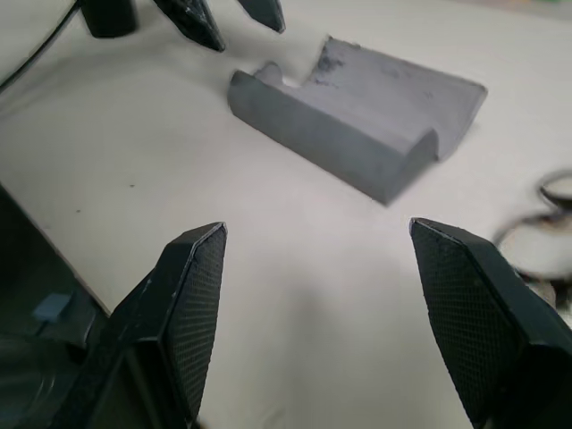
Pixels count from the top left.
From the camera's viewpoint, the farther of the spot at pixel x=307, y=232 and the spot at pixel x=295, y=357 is the spot at pixel x=307, y=232.
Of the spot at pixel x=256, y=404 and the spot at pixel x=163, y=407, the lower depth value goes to the spot at pixel x=163, y=407.
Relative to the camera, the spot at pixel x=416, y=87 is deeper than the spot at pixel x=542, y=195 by 0.05m.
